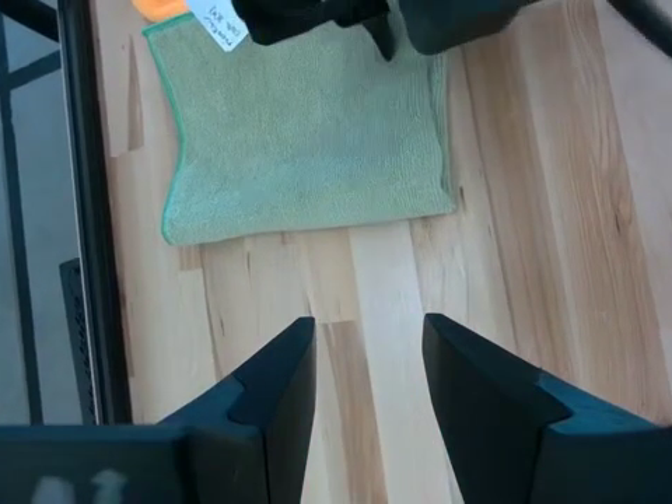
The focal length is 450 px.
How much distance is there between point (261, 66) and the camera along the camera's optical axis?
359 mm

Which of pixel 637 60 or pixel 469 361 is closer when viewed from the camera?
pixel 469 361

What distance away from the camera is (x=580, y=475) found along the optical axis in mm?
51

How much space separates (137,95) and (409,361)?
329 millimetres

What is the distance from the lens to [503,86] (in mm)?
293

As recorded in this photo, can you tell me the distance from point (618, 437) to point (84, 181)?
44.9cm

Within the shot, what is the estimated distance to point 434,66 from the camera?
1.014 feet

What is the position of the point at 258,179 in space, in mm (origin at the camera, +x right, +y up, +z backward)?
(-61, 57, -356)

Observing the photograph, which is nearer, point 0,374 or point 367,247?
point 367,247

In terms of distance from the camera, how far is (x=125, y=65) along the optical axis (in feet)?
1.352

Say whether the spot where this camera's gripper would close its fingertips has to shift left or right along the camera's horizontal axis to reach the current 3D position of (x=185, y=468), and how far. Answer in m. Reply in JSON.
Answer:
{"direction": "left", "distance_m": 0.019}

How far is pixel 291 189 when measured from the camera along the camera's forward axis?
34.6 centimetres

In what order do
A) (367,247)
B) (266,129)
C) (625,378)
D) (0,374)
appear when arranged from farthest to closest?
(0,374) > (266,129) > (367,247) > (625,378)

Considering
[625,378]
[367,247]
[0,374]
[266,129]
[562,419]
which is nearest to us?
[562,419]

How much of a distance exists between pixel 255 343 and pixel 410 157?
18.3 cm

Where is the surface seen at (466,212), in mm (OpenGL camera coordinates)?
(85, 26, -299)

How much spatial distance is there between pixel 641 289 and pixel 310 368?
250 millimetres

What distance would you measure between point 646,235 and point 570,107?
0.088 m

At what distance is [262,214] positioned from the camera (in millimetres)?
354

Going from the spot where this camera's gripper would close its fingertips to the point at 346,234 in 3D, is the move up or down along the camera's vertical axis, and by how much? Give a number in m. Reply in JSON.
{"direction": "up", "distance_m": 0.033}

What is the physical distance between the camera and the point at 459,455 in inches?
3.34

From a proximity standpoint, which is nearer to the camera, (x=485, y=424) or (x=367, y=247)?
(x=485, y=424)

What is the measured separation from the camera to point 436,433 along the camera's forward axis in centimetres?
30.1

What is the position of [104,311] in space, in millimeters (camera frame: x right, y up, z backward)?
(-206, -53, -394)

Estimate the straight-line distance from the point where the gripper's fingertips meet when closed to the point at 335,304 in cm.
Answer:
22.1

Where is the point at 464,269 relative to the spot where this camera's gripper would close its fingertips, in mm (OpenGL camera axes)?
(76, 9, -189)
